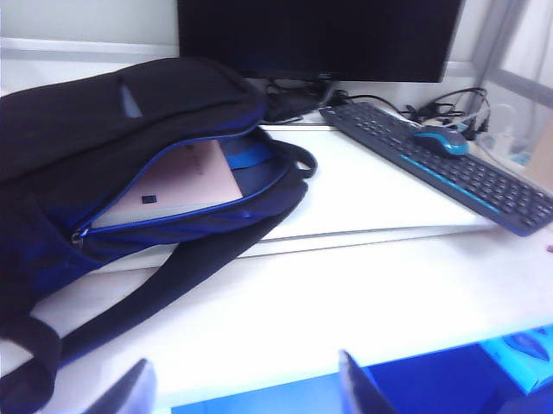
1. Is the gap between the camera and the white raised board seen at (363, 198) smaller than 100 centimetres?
yes
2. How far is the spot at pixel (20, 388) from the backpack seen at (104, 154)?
20.0 centimetres
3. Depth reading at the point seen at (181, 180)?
47.3 centimetres
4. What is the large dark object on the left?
It is a dark bag, partly unzipped.
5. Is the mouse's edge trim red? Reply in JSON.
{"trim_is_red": false, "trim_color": "blue"}
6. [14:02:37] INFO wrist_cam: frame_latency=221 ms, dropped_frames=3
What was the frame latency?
The frame latency was 221 ms.
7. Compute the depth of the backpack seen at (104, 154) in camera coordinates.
36.3 centimetres
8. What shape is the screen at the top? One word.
Rectangular
